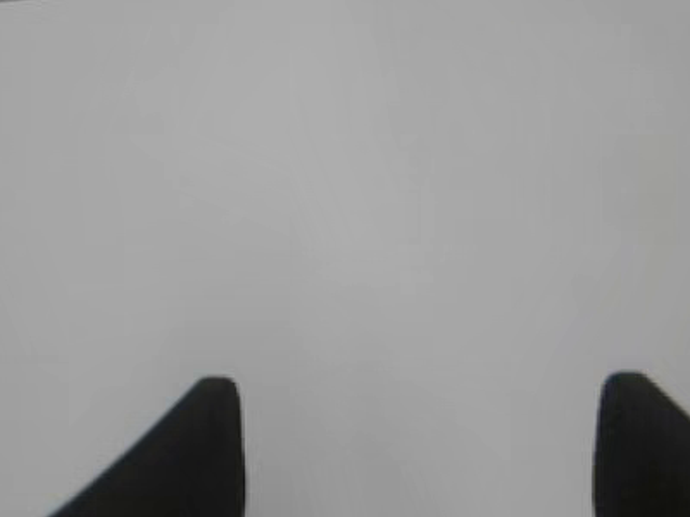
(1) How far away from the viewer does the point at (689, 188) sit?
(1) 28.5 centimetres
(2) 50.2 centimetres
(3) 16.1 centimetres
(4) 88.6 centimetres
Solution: (2)
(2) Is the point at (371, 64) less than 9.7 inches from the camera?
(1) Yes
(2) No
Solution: (2)
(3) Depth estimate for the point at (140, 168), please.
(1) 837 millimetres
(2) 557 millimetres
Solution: (2)
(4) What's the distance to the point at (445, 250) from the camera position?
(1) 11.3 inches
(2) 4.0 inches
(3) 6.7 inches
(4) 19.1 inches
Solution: (4)
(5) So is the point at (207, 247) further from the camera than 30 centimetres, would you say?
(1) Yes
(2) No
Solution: (1)
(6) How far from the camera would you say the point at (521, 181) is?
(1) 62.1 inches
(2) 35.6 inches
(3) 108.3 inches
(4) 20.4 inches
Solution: (4)
